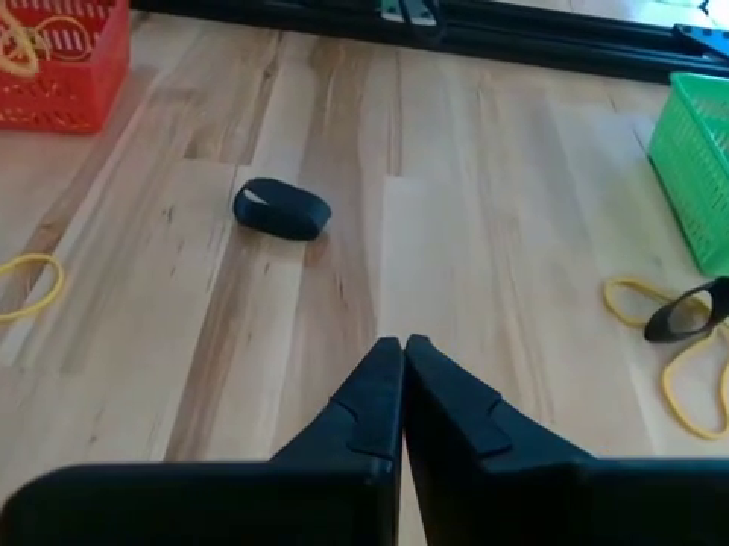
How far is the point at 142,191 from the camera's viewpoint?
293mm

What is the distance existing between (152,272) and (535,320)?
0.21 metres

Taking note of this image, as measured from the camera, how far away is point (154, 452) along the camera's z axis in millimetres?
205

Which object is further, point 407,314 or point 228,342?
point 407,314

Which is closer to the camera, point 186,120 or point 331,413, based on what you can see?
point 331,413

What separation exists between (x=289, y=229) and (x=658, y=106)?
13.89 inches

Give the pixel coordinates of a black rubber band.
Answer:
(280, 211)

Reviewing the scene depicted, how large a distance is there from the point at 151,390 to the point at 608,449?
0.698 feet

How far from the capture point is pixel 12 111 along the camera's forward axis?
0.975 feet

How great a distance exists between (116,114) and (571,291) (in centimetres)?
31.8

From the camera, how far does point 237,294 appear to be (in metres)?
0.26

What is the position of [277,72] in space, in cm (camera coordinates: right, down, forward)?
(-6.9, -15.9, 38.9)

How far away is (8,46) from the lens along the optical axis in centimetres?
32.9

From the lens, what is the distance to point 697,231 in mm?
311

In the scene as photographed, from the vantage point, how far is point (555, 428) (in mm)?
234

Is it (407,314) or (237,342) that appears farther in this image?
(407,314)

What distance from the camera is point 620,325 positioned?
27.7 cm

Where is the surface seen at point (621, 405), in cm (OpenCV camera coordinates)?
(12.8, 6.6, 24.6)
